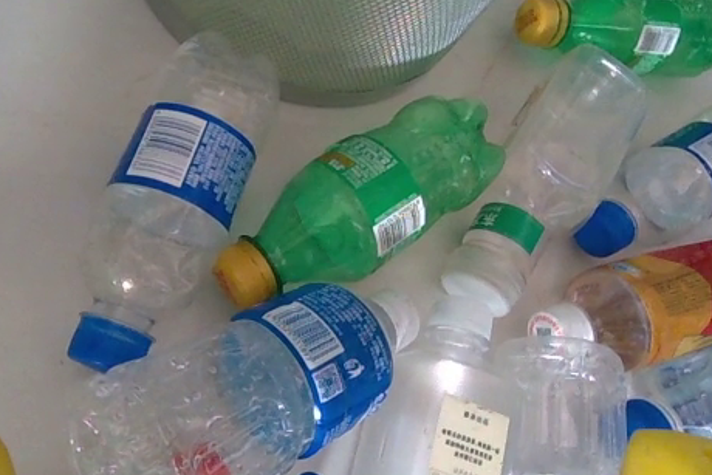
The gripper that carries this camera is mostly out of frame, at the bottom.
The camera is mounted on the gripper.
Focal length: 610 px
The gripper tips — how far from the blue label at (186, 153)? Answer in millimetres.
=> From the end effector fingertips to the blue label at (186, 153) it is 181 mm.
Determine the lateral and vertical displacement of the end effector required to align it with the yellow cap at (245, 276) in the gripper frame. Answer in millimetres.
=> To line the gripper up with the yellow cap at (245, 276) in its own frame, it should move 29 mm left and 56 mm down.
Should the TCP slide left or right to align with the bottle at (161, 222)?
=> Relative to the end effector, the bottle at (161, 222) falls on the left.
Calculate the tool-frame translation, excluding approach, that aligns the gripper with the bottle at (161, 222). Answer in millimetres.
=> To line the gripper up with the bottle at (161, 222) in its own frame, it should move 61 mm left and 29 mm down.
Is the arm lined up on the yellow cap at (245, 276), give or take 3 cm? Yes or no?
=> No
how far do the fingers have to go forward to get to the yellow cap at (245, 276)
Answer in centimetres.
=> The forward offset of the yellow cap at (245, 276) from the gripper's fingertips along the tool axis is 15.9 cm.
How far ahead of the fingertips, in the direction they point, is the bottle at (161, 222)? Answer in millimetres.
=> Ignoring sideways offset, the bottle at (161, 222) is ahead of the fingertips along the tool axis by 156 mm.
